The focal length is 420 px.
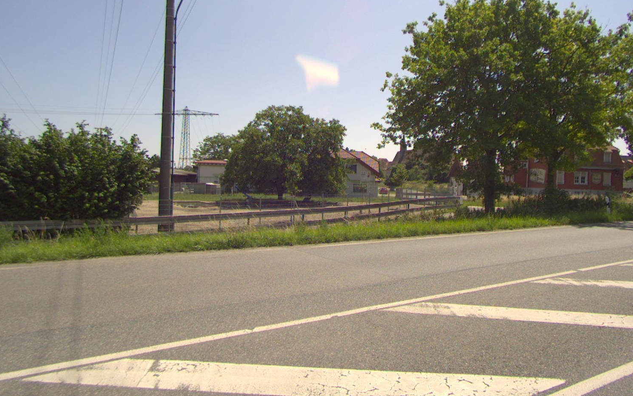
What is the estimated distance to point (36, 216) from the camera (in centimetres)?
1464

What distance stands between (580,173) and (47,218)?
79553 millimetres

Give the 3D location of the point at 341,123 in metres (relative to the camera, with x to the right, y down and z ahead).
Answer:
(2.91, -8.58, 49.81)

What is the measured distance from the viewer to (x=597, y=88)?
937 inches

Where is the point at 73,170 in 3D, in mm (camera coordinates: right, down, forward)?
(-8918, -965, 15110)

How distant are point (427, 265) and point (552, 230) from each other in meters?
8.11

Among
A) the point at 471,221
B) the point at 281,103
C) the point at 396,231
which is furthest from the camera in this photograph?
the point at 281,103

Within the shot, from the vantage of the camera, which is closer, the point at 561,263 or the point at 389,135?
the point at 561,263

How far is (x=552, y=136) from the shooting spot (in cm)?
2117

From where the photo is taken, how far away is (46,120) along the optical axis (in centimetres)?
1480

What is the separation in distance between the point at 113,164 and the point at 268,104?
1412 inches

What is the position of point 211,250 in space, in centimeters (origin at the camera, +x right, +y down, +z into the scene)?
(-221, 105, 880)

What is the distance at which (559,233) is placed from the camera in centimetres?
1329

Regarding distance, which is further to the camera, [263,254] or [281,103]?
[281,103]

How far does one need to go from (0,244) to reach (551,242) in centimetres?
1252

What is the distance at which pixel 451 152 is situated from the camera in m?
26.0

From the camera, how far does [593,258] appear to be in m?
8.85

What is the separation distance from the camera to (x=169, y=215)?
17548 mm

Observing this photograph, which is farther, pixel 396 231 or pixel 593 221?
pixel 593 221

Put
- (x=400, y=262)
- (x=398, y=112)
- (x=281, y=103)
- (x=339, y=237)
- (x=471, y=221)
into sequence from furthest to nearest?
1. (x=281, y=103)
2. (x=398, y=112)
3. (x=471, y=221)
4. (x=339, y=237)
5. (x=400, y=262)

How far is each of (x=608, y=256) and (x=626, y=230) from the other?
6430 millimetres

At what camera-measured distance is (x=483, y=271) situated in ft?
24.5

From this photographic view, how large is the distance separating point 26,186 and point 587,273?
53.9ft
